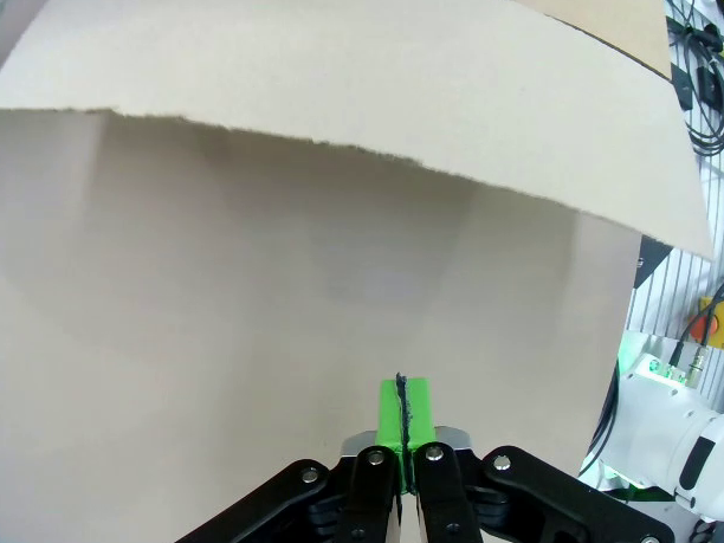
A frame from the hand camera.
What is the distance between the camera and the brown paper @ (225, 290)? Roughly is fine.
Its depth is about 0.27 meters.

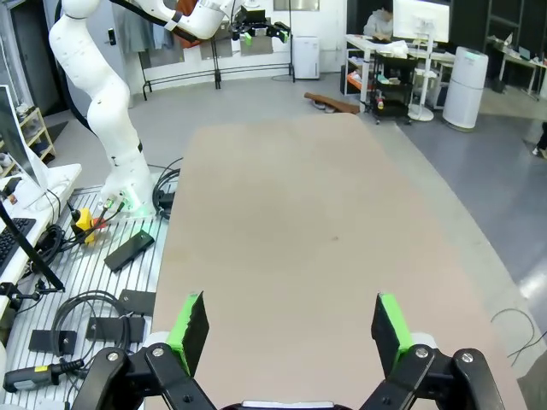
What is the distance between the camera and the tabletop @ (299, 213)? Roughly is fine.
Its depth is about 0.68 meters.

